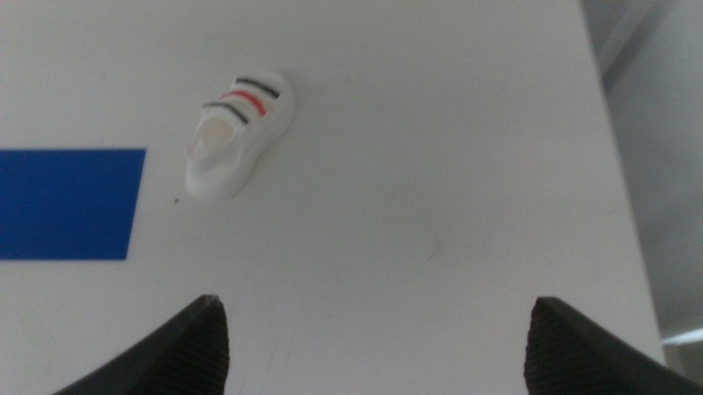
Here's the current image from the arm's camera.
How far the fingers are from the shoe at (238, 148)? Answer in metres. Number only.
0.324
